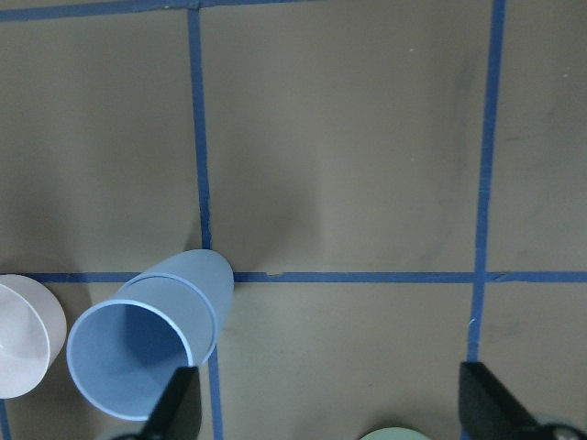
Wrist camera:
1. Please tell me the depth of point (226, 377) as seen from the camera.
Approximately 41.2cm.
2. Please tell me the depth of point (559, 390) as seen from the camera.
Approximately 38.8cm.
3. Please tell me the depth of point (414, 51) as seen from the camera.
Approximately 33.5cm.
4. Please tell me the depth of point (428, 362) as seen from the camera.
Approximately 39.2cm.
5. Please tell me the depth of point (221, 413) as seen from the camera.
Approximately 42.1cm.
6. Please tell me the depth of point (440, 89) as seen from the camera.
Approximately 34.0cm.
7. How far is point (226, 377) to point (448, 342)?
Approximately 21.2cm.
